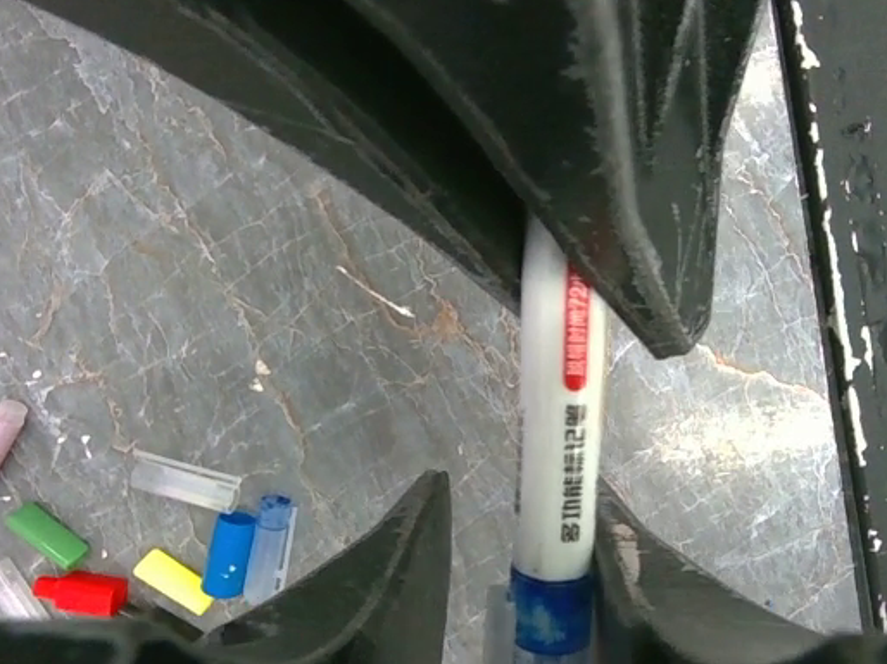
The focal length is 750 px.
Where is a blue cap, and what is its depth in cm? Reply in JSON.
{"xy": [230, 547], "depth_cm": 28.3}
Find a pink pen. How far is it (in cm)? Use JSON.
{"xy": [2, 430], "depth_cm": 28.4}
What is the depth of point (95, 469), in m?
0.295
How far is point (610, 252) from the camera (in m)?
0.081
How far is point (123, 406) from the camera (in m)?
0.291
